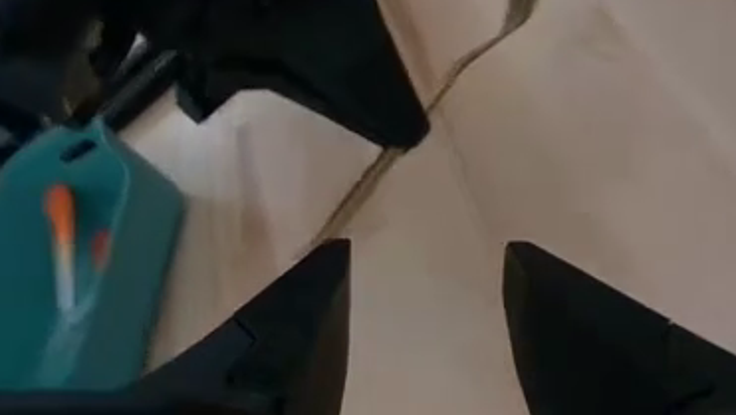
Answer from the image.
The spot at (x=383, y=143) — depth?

22 centimeters

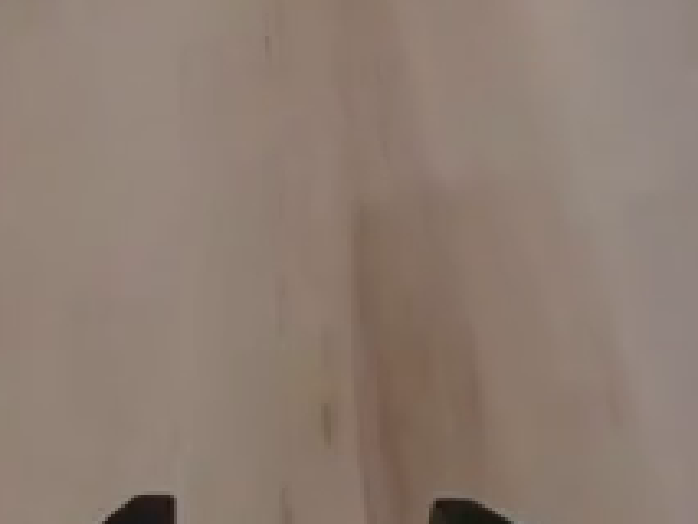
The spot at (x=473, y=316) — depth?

21 centimeters

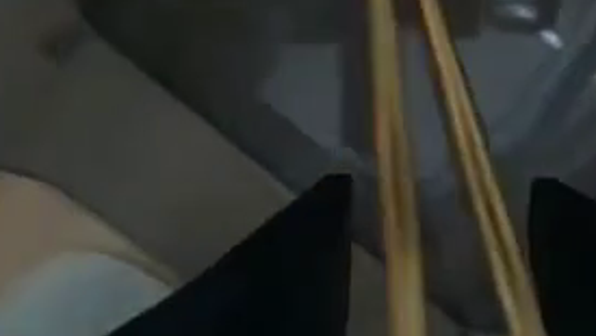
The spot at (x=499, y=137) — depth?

20 centimeters

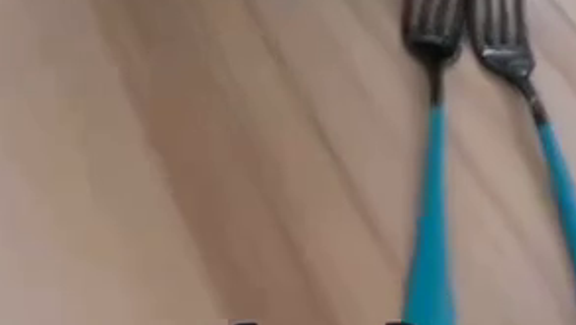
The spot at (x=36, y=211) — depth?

17 centimeters

